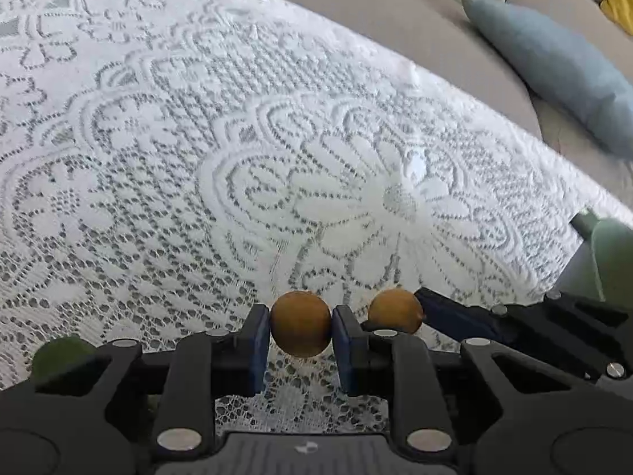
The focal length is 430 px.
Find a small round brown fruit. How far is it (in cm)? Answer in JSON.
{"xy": [301, 321], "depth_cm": 14.5}
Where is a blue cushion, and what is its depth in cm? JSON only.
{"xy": [561, 67], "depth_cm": 62.8}
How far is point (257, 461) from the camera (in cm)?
5.4
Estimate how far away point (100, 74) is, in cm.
25.9
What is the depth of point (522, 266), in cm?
30.4
